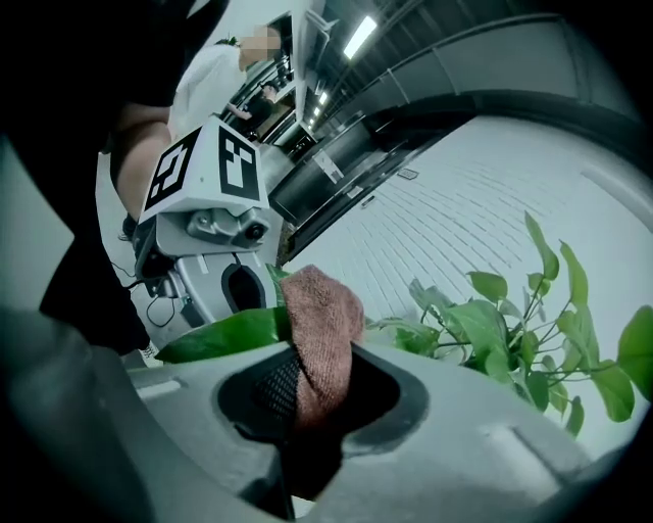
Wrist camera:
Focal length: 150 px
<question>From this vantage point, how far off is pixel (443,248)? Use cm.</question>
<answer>70.0</answer>
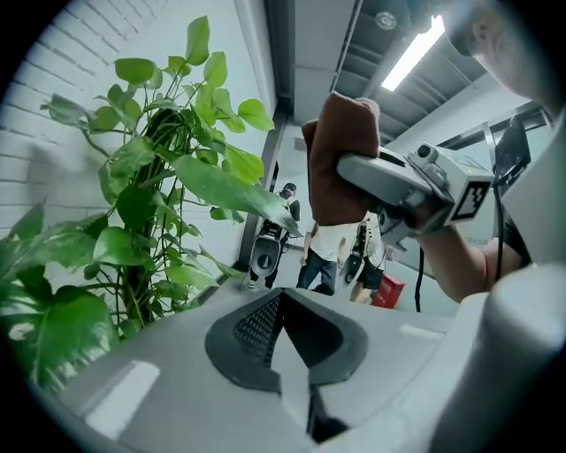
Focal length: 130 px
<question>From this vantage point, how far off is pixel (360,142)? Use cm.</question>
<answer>9.5</answer>
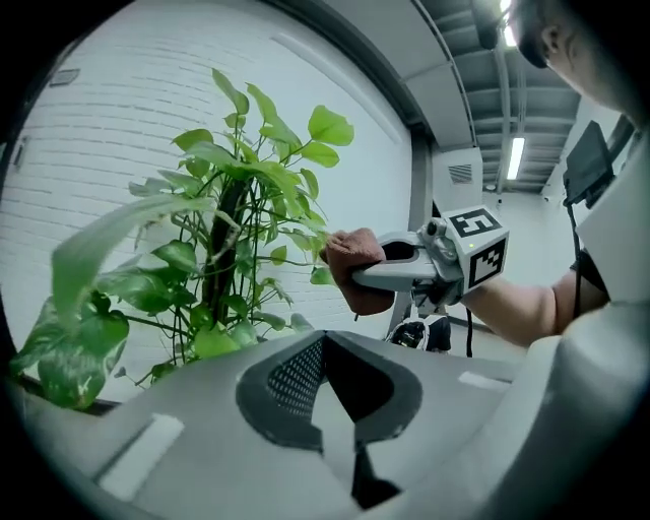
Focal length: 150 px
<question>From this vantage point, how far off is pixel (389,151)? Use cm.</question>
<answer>140.3</answer>
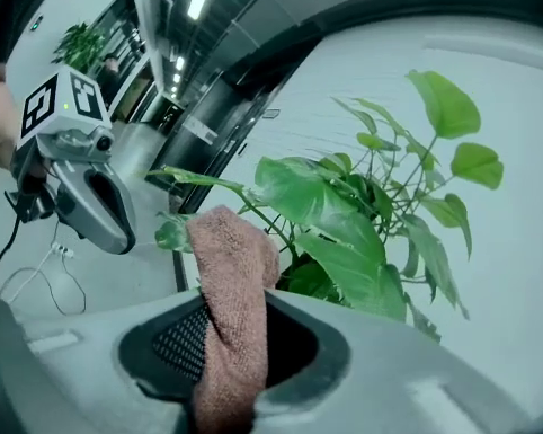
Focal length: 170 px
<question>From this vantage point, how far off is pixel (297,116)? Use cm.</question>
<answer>123.5</answer>
